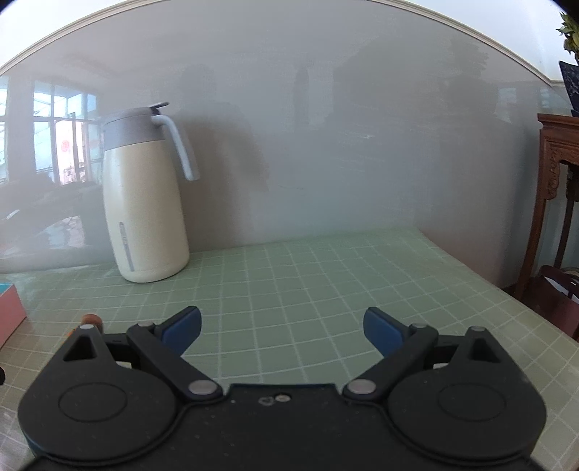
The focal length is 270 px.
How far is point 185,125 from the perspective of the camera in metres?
0.42

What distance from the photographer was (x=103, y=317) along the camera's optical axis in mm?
291

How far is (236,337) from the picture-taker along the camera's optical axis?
26.4 centimetres

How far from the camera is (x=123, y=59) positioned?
353 millimetres

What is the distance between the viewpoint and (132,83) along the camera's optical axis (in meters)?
0.38

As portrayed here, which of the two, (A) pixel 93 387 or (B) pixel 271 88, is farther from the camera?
(B) pixel 271 88

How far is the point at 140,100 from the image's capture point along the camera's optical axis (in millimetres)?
393

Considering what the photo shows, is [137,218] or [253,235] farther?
[253,235]

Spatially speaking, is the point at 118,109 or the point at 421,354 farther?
the point at 118,109

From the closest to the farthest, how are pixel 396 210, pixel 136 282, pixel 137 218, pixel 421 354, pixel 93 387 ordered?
1. pixel 93 387
2. pixel 421 354
3. pixel 137 218
4. pixel 136 282
5. pixel 396 210

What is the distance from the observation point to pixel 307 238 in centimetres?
51.7

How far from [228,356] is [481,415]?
0.23 meters

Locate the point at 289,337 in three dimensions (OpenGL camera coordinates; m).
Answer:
(0.006, -0.091, -0.261)

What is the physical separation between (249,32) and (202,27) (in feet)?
0.30

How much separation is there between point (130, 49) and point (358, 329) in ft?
1.97

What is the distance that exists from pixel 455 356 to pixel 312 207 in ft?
1.51

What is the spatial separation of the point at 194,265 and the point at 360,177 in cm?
35.1

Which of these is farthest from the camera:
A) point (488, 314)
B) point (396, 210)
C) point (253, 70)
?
point (396, 210)

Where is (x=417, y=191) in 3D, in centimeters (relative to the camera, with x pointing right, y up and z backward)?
(29.5, 12.2, -53.5)

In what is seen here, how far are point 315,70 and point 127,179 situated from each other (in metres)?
0.38

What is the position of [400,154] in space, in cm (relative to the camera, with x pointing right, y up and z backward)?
(24.3, 19.2, -50.2)

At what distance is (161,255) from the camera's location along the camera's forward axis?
1.224 ft

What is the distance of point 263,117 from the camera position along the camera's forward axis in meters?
0.44
